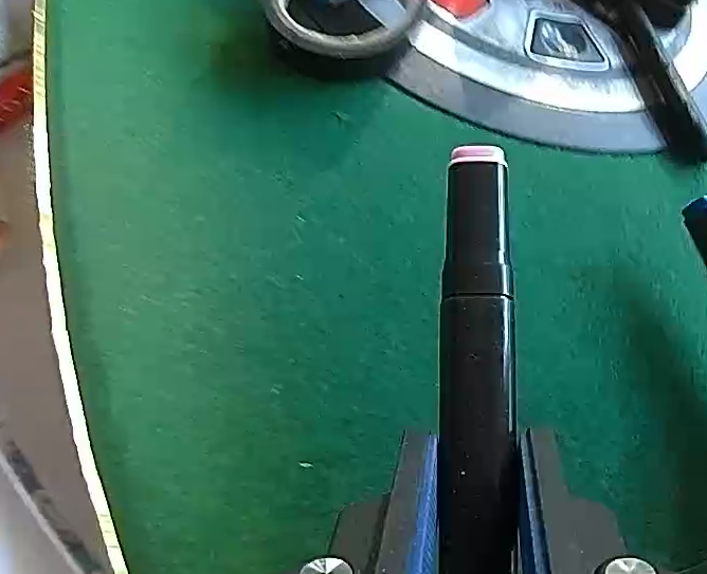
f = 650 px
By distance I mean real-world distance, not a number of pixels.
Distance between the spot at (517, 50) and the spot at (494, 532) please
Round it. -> In the real scene, the spot at (517, 50) and the spot at (494, 532) are separated by 19cm, point to point.
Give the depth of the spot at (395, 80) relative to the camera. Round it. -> Seen from the camera, the spot at (395, 80) lies at a depth of 22cm.
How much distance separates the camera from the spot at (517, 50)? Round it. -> Measured from the camera, the spot at (517, 50) is 23cm away.
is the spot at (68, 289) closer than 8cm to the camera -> no
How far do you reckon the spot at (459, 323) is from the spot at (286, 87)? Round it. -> The spot at (286, 87) lies at a distance from the spot at (459, 323) of about 12cm.
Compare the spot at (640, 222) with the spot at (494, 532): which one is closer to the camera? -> Between the spot at (640, 222) and the spot at (494, 532), the one that comes first in depth is the spot at (494, 532).
